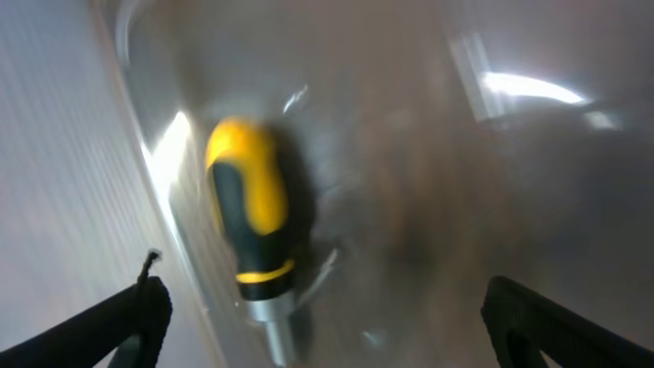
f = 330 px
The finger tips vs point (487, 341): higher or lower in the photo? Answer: Higher.
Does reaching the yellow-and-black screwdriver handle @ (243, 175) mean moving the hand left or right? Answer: Left.
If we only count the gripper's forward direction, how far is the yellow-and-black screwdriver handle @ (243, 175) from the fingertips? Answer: Approximately 2.0 inches.
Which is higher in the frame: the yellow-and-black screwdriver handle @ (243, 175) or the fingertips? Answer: The yellow-and-black screwdriver handle @ (243, 175).
